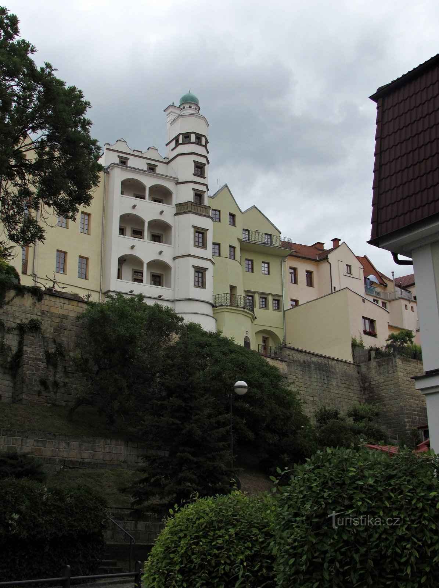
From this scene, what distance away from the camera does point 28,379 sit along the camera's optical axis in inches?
1041

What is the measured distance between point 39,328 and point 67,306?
2.15m

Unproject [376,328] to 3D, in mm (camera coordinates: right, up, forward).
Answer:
(11433, -2530, 47719)

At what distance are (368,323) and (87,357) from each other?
26.0m

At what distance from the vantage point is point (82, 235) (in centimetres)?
4031

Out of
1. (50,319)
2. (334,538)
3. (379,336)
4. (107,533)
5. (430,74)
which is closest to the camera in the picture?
(334,538)

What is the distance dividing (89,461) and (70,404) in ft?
17.6

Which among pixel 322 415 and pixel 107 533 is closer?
pixel 107 533

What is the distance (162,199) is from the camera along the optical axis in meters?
45.9

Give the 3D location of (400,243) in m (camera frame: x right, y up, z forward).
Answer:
(2.57, 0.71, 9.27)

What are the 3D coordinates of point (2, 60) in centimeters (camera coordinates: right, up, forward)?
(-602, 649, 1819)

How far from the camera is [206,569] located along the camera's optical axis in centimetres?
750

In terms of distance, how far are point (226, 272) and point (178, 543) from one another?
39.1 metres

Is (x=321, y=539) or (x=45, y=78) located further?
(x=45, y=78)

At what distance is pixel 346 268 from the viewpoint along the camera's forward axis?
56.0m

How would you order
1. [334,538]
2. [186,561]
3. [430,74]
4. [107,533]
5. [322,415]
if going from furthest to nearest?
1. [322,415]
2. [107,533]
3. [430,74]
4. [186,561]
5. [334,538]

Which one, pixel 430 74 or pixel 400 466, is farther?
pixel 430 74

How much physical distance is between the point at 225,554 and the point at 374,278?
5960cm

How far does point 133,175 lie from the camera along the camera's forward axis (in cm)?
4362

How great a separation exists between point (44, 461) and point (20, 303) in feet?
28.9

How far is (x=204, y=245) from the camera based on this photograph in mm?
44375

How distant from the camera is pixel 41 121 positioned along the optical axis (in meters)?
19.6

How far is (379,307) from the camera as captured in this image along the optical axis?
4925 cm
